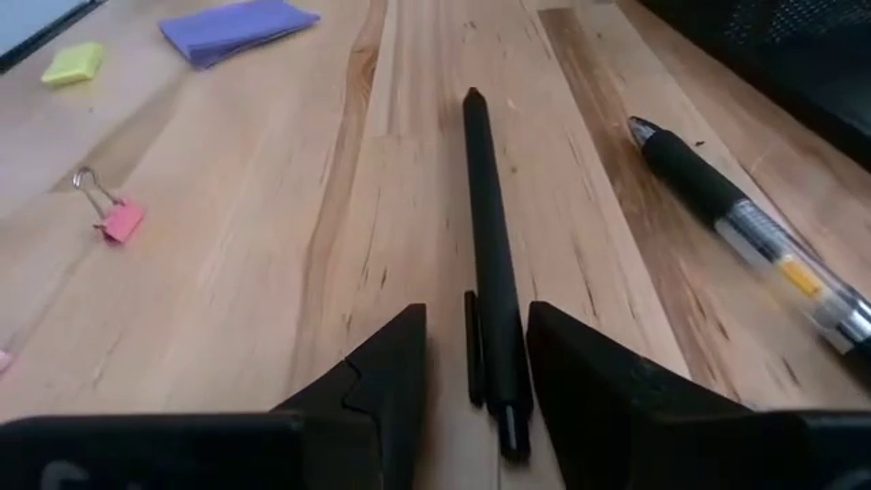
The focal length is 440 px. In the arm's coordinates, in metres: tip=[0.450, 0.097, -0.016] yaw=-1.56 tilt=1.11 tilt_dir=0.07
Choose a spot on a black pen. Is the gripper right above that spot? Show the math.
Black pen: pixel (493, 285)
Going straight down, the gripper lands at: (488, 320)
Offset right in the image ~ 0.002 m
Offset up in the image ~ 0.009 m
Image right, in the arm's axes = (cos(yaw), sin(yaw)) = (cos(-1.56), sin(-1.56)) = (0.011, -1.000)
Image up, in the arm's axes = (-sin(yaw), cos(yaw)) = (1.000, 0.011)
Move = offset right * image right + offset up * image up = 0.002 * (0.011, -1.000) + 0.009 * (1.000, 0.011) = (0.009, -0.002) m
Goal = tip + move = (0.450, 0.097) + (0.009, -0.002) = (0.459, 0.095) m
Distance to move = sqrt(0.009**2 + (-0.002)**2) = 0.009 m
Lined up (within 0.02 m)? 0.009 < 0.02, so yes
